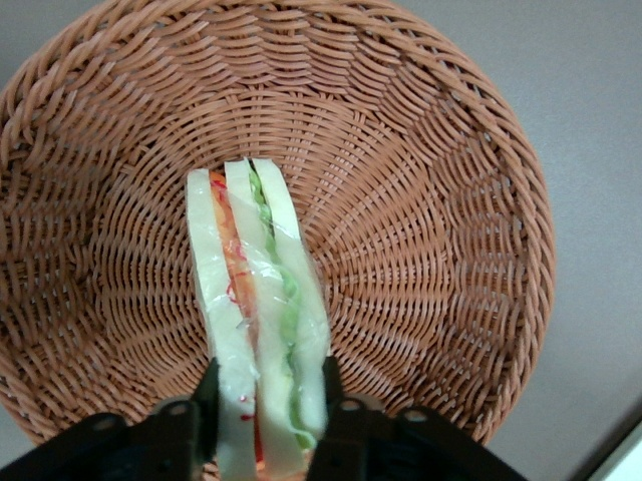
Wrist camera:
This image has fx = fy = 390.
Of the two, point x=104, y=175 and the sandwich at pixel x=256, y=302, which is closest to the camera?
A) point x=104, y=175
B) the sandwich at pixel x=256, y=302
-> B)
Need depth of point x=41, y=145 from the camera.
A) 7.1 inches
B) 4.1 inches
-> A)
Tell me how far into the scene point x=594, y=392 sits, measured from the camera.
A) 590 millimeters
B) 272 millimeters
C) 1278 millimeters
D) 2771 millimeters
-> B)
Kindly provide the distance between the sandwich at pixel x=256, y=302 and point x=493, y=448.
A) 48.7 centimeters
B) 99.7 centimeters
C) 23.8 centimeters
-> C)
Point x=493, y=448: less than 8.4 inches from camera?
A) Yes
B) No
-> B)
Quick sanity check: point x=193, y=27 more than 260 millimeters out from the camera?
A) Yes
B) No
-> B)
